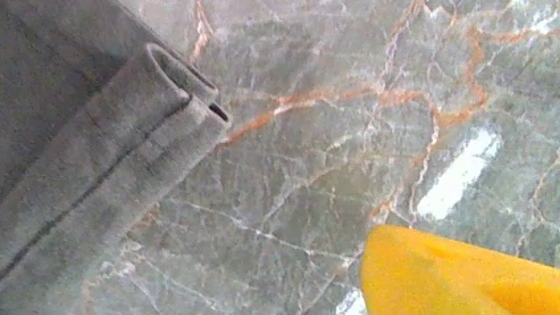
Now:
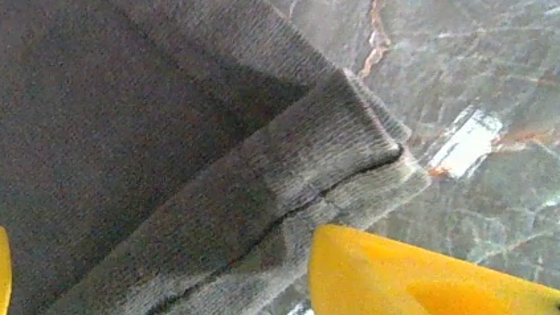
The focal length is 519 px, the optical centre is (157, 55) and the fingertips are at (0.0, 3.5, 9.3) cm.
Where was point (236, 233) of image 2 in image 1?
[89, 168]
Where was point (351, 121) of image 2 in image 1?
[148, 77]
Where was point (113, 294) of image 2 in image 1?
[9, 221]
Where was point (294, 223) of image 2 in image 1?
[131, 160]
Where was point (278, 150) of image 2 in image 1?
[106, 102]
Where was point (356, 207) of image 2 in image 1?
[174, 145]
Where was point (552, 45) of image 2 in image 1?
[327, 25]
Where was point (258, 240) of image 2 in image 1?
[106, 173]
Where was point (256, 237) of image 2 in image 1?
[104, 171]
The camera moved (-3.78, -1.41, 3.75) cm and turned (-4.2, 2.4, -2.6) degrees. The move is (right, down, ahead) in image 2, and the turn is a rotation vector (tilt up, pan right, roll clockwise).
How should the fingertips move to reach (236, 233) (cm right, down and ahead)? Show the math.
In image 1: (89, 168)
Lens distortion: small
Corrected for the turn = (89, 168) rotated by (4.2, -2.4, 2.6) degrees = (64, 126)
Parallax in x = 64 - 236 = -172 px
Pixels from centre = 64 - 157 = -93 px
Depth = (focal length · move right - pixels from centre · move ahead) / parallax = (519 · (-3.78) - (-93) · 3.75) / (-172) = (-1961.82 - (-348.75)) / (-172) = -1613.07 / (-172) = 9.4 cm
Right of the camera = (x - centre x) · depth / focal length = (236 - 157) · 9.4 / 519 = 1.4 cm
Down from the camera = (y - centre y) · depth / focal length = (233 - 55) · 9.4 / 519 = 3.2 cm
From the fingertips = (right, down, depth) - fingertips = (1.4, 3.2, 9.4) - (0.0, 3.5, 9.3) = (1.4, -0.3, 0.1) cm
Would closing now pinch that exact spot? yes
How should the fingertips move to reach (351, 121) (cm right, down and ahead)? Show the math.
In image 1: (148, 77)
Lens distortion: small
Corrected for the turn = (148, 77) rotated by (4.2, -2.4, 2.6) degrees = (126, 38)
Parallax in x = 126 - 351 = -225 px
Pixels from centre = 126 - 157 = -31 px
Depth = (focal length · move right - pixels from centre · move ahead) / parallax = (519 · (-3.78) - (-31) · 3.75) / (-225) = (-1961.82 - (-116.25)) / (-225) = -1845.57 / (-225) = 8.2 cm
Right of the camera = (x - centre x) · depth / focal length = (351 - 157) · 8.2 / 519 = 3.1 cm
Down from the camera = (y - centre y) · depth / focal length = (121 - 55) · 8.2 / 519 = 1.0 cm
From the fingertips = (right, down, depth) - fingertips = (3.1, 1.0, 8.2) - (0.0, 3.5, 9.3) = (3.1, -2.5, -1.1) cm
Would closing now pinch that exact spot? no
